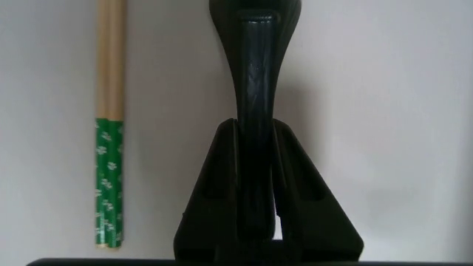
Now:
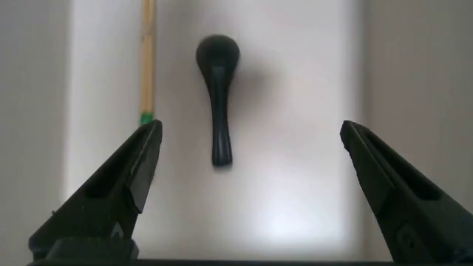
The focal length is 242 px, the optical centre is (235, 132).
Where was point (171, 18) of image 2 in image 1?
out of view
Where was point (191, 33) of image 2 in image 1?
out of view
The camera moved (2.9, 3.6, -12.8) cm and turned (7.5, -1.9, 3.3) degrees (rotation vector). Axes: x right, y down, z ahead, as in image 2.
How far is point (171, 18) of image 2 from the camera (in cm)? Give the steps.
Same point in image 1: out of view, so can't triangulate
Depth ≈ 23.4 cm
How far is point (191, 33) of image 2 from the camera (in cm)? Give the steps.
Same point in image 1: out of view, so can't triangulate
Depth ≈ 23.5 cm
